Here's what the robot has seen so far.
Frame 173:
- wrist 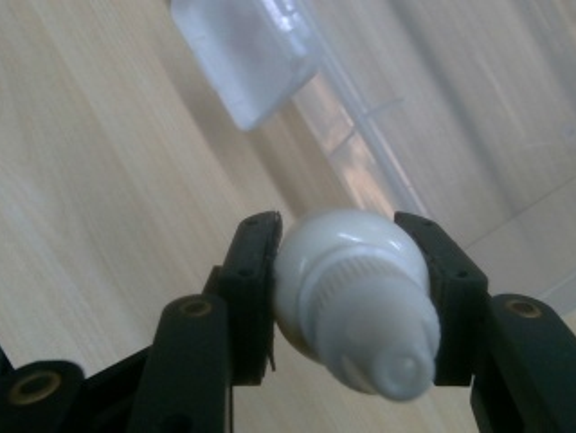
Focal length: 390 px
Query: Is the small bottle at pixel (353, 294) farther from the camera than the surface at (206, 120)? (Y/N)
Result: N
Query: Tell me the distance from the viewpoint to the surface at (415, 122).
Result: 9.6 inches
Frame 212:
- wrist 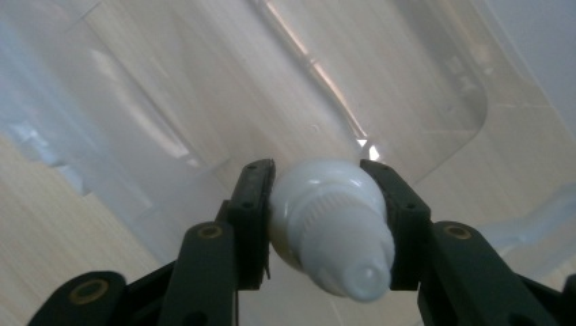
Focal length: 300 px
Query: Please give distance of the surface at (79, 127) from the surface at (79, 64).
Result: 1.5 inches
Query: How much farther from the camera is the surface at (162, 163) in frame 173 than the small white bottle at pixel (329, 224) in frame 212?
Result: 6.6 inches
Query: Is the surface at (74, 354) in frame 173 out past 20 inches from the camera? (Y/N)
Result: N
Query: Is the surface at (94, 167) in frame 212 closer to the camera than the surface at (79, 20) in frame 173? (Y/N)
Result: Y
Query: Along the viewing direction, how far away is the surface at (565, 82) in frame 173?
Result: 9.9 inches
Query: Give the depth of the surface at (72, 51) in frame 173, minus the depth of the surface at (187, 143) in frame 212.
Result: 1.5 inches
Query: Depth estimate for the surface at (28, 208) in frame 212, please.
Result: 7.5 inches
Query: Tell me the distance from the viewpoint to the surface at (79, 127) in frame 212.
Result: 7.4 inches
